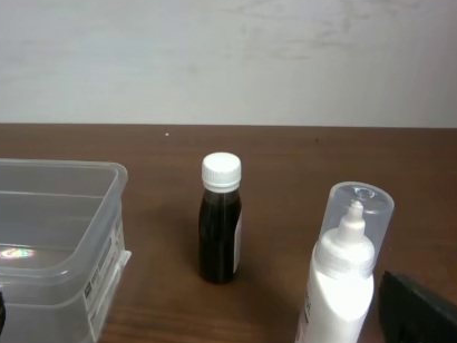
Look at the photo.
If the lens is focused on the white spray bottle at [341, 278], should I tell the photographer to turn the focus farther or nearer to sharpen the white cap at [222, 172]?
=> farther
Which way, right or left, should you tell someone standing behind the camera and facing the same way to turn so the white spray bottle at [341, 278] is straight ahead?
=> right
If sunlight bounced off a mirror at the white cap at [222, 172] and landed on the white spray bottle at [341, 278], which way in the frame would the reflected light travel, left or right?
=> right
